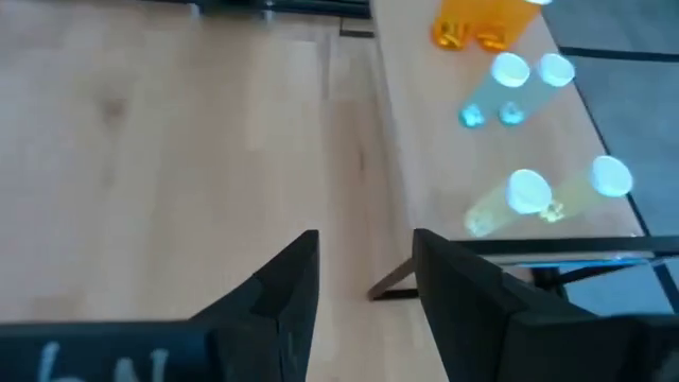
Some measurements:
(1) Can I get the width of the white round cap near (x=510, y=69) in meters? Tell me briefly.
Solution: That'd be about 0.027 m.
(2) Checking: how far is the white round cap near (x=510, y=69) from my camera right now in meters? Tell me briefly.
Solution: The camera is 0.252 m from the white round cap near (x=510, y=69).
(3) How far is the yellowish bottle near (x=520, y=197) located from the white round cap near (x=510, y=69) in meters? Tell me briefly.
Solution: That's roughly 0.107 m.
